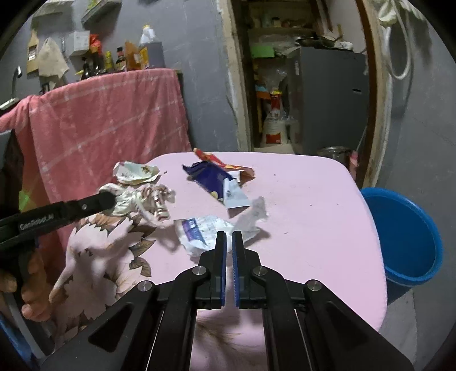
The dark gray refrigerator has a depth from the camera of 82.0 centimetres.
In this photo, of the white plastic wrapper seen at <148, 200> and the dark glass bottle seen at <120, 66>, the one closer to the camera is the white plastic wrapper.
